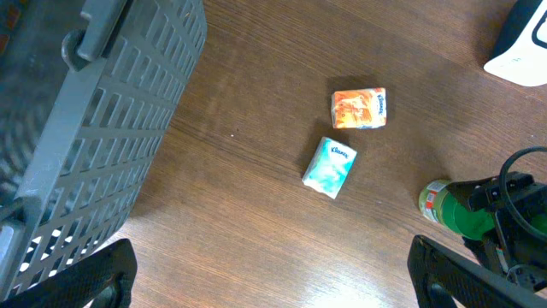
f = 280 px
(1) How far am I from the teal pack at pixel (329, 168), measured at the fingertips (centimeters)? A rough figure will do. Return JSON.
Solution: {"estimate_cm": 31}
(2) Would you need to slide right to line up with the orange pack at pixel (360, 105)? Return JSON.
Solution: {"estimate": true}
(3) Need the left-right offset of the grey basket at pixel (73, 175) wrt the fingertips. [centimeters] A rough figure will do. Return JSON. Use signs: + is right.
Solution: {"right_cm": -15}
